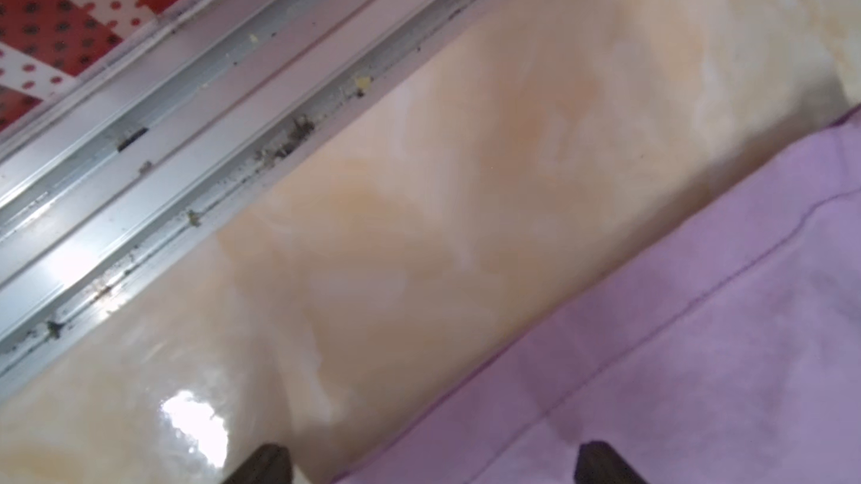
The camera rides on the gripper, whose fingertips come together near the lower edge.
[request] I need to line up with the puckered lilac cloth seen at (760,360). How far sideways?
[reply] Right 3.5 in
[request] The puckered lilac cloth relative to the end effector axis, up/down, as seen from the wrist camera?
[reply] Up 0.5 in
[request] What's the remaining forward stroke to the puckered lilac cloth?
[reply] Approx. 0.7 in
